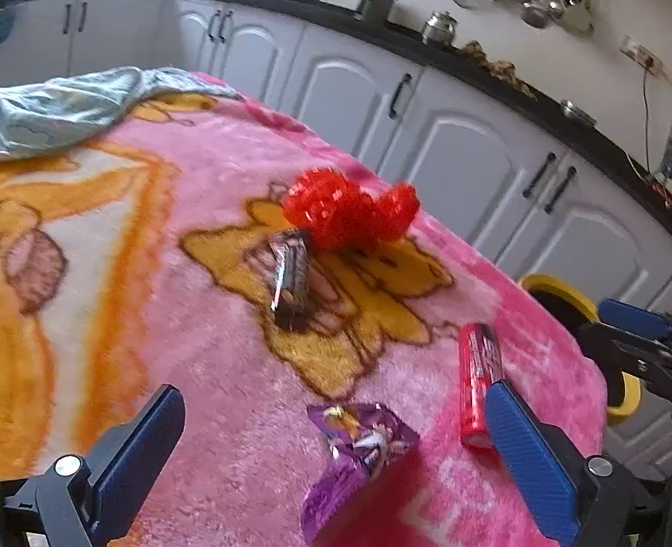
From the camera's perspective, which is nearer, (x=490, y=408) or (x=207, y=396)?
(x=490, y=408)

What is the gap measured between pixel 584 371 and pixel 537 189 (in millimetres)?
580

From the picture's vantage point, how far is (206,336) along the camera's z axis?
0.648ft

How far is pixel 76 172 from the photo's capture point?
262 mm

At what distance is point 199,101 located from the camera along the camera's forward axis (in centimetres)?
45.2

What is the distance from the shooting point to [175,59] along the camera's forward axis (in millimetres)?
1264

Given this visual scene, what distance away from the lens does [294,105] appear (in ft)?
3.439

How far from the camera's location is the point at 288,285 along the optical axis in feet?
0.779

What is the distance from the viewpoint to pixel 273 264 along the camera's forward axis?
262 mm

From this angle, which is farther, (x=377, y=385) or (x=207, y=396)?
(x=377, y=385)

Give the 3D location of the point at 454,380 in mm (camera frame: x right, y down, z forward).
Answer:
(82, 73, 237)

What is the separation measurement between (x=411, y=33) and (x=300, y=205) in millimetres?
1293

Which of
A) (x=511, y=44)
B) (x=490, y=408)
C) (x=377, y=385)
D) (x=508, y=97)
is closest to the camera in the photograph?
(x=490, y=408)

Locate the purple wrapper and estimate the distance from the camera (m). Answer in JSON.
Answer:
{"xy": [357, 451], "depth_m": 0.139}

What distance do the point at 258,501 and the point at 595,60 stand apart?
1477mm

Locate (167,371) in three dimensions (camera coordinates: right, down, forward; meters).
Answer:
(-0.087, 0.050, 0.172)

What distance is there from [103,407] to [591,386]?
1.282 ft

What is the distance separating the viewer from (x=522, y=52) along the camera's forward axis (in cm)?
104.0
